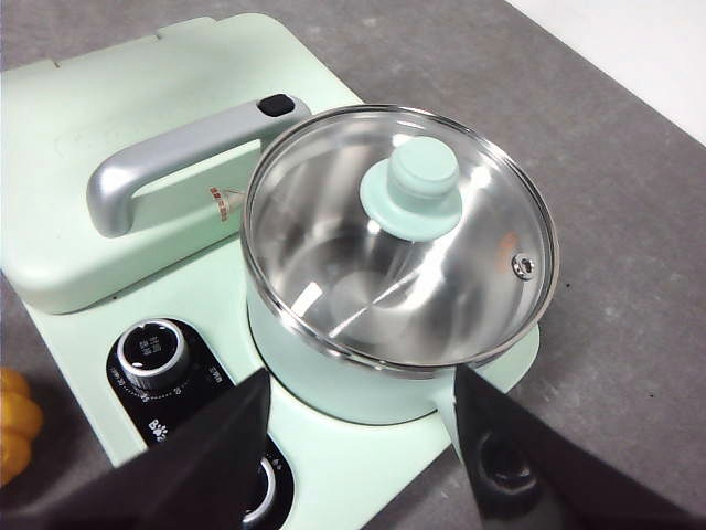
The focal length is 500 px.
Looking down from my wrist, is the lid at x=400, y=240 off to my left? No
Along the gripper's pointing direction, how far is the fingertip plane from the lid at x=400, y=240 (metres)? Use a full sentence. Moving straight along its axis, the tool tip reaches the level of the lid at x=400, y=240 after 0.124 metres.
